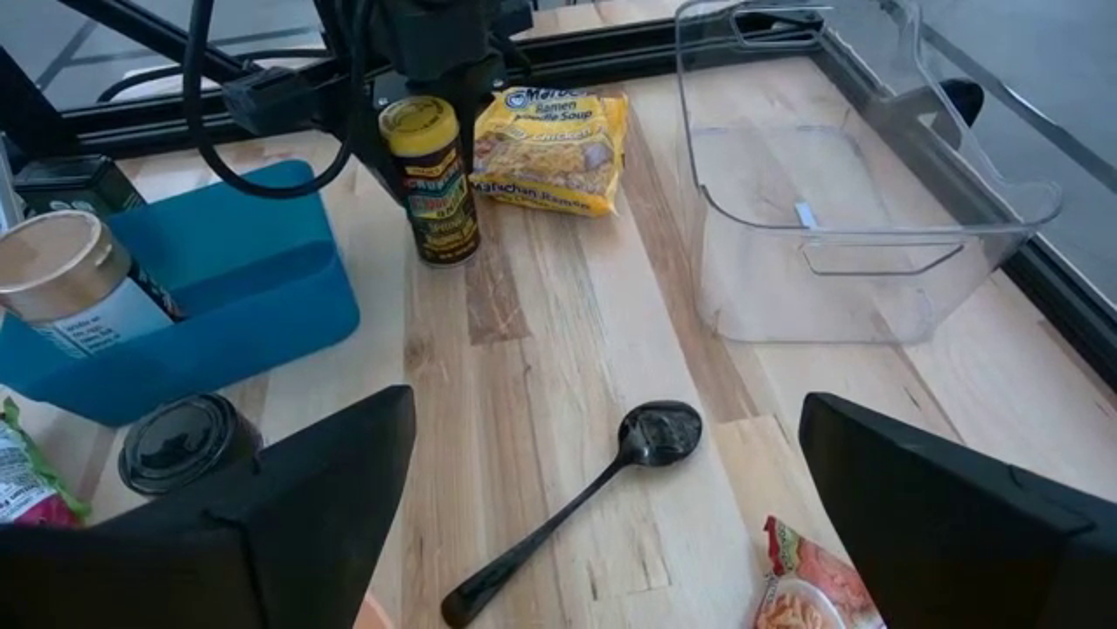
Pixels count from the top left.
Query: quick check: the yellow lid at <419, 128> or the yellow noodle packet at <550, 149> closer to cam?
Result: the yellow lid
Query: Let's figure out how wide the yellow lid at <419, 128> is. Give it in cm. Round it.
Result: 4 cm
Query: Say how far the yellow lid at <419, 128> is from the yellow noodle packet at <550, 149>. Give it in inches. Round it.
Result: 5 in
